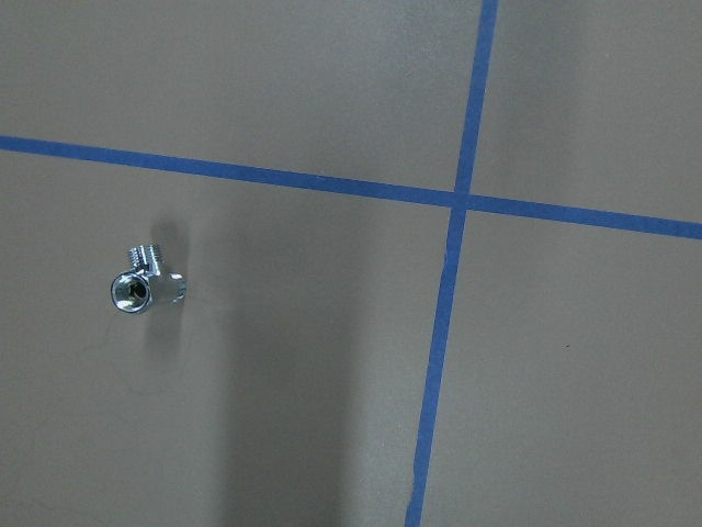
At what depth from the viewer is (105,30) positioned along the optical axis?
0.35 meters

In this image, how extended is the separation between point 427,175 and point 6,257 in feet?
1.00

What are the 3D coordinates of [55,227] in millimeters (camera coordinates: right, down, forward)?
(-210, -24, 359)

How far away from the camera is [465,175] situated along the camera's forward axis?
1.099 ft

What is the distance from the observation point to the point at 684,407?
1.072 feet

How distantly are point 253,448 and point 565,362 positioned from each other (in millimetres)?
218

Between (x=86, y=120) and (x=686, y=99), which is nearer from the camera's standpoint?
(x=686, y=99)

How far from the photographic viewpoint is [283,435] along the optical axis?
34.9 cm

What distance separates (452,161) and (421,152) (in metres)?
0.02

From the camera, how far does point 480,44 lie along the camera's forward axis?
33.2 centimetres

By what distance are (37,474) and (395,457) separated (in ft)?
0.85

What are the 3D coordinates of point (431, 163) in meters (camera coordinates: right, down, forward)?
(0.053, -0.066, 0.337)

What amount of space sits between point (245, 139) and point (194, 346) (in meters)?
0.15

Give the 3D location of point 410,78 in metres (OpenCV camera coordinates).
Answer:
(0.040, -0.122, 0.337)

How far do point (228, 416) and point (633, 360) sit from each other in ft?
0.90

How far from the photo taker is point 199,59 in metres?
0.35

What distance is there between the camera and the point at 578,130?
12.92 inches

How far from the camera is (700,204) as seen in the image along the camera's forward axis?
12.72 inches

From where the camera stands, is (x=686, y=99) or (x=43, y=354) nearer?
(x=686, y=99)

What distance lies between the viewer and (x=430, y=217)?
33.8 cm
